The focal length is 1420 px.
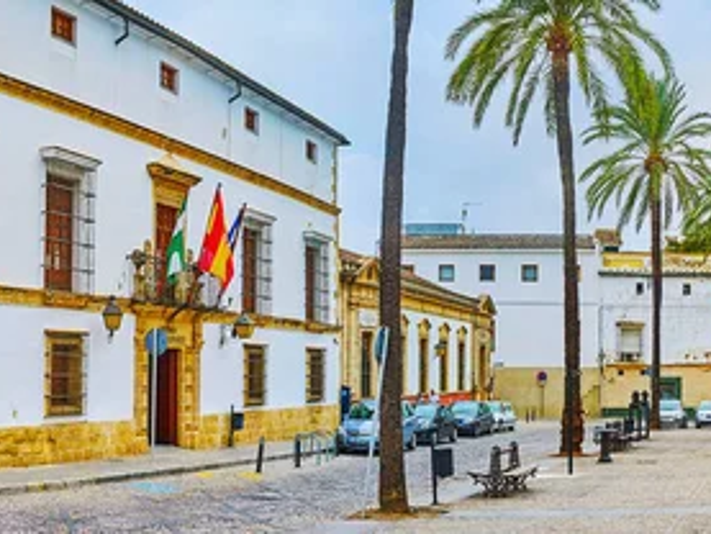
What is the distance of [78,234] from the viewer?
90.9 feet

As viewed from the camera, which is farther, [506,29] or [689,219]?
[689,219]

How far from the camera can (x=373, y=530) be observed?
16.7 meters

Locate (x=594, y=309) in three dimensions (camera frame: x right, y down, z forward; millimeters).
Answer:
(12450, 2217, 73401)

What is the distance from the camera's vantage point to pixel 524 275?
73.2m

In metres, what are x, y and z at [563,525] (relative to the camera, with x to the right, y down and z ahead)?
(2.41, 3.00, 16.33)

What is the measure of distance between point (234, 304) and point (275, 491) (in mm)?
12187

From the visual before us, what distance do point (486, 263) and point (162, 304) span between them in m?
44.6

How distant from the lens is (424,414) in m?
40.2

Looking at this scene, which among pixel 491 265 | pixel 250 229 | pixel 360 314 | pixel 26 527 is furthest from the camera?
pixel 491 265

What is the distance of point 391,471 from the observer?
1840 cm

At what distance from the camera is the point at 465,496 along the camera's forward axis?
834 inches

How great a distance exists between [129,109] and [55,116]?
289cm

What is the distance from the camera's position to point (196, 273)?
1238 inches

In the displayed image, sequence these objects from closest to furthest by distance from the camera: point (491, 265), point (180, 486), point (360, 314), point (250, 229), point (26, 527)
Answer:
1. point (26, 527)
2. point (180, 486)
3. point (250, 229)
4. point (360, 314)
5. point (491, 265)

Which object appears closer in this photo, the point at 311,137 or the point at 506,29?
the point at 506,29

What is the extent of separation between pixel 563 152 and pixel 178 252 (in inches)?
355

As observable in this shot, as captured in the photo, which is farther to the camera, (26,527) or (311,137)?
(311,137)

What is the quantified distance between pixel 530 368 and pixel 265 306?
39.0 m

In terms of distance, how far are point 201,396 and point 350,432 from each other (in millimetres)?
4099

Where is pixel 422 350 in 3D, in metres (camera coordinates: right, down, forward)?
(2.62, 3.27, 55.69)

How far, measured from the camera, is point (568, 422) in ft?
95.4

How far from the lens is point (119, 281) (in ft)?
95.6
